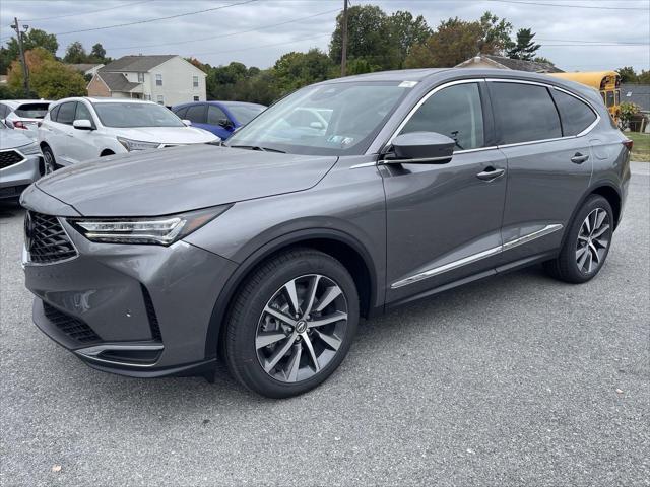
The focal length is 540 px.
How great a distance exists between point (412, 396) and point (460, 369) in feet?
1.43

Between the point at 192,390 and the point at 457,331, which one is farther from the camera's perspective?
the point at 457,331

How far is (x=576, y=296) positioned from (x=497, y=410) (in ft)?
6.51

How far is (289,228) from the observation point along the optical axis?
8.39 feet

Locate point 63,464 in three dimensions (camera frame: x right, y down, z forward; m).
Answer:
(-1.12, 0.95, 2.30)

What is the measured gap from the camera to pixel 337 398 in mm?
2826

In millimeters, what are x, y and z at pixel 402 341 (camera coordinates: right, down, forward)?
(508, 640, 3498)

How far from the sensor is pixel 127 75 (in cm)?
7575

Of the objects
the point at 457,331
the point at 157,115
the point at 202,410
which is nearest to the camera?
the point at 202,410

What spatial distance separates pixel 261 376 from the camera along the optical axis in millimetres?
2637

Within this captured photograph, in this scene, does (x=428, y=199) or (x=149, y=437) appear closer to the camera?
(x=149, y=437)

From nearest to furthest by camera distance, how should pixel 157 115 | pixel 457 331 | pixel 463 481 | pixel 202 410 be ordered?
pixel 463 481
pixel 202 410
pixel 457 331
pixel 157 115

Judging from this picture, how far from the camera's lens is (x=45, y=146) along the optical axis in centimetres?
984

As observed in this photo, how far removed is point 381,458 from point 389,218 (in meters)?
1.24

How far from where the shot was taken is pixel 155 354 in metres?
2.37

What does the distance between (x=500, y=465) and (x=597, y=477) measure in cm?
39

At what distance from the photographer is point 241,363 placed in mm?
2561

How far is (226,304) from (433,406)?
1189 mm

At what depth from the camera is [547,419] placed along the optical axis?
2.65 meters

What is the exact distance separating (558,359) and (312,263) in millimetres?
1699

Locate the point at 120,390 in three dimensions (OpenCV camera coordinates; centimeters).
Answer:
(-110, 79, 289)

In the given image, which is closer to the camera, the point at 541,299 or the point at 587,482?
the point at 587,482

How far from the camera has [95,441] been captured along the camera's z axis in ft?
8.06
